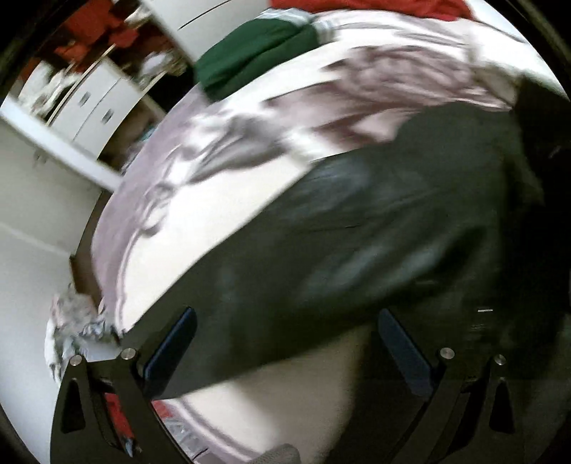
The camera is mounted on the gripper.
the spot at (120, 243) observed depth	36.8 cm.
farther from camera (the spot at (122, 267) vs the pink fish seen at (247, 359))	Not found.
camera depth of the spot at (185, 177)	32.6 cm.
